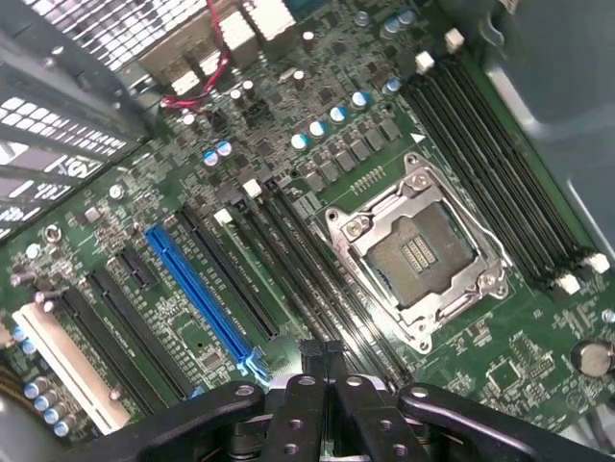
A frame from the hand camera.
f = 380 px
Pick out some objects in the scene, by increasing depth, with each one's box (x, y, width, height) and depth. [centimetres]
red wire: [161, 0, 68, 114], 20.5 cm
black memory slot: [115, 245, 43, 45], 20.6 cm
black memory slot: [86, 268, 108, 131], 20.6 cm
blue silver capacitor: [380, 16, 21, 23], 20.7 cm
blue silver capacitor: [216, 141, 17, 16], 20.7 cm
blue silver capacitor: [203, 149, 16, 18], 20.8 cm
blue silver capacitor: [330, 106, 17, 18], 20.8 cm
blue silver capacitor: [397, 7, 19, 23], 20.9 cm
blue expansion slot: [145, 224, 122, 160], 20.9 cm
black memory slot: [175, 206, 105, 135], 20.9 cm
blue silver capacitor: [21, 339, 16, 16], 21.0 cm
black memory slot: [58, 287, 109, 127], 21.1 cm
blue silver capacitor: [23, 376, 26, 23], 21.2 cm
blue silver capacitor: [53, 414, 24, 23], 21.3 cm
blue silver capacitor: [34, 390, 24, 22], 21.3 cm
black memory slot: [258, 199, 140, 184], 21.6 cm
green motherboard: [0, 0, 615, 432], 21.9 cm
black expansion slot: [406, 58, 175, 229], 22.0 cm
silver CPU socket: [326, 153, 184, 201], 22.1 cm

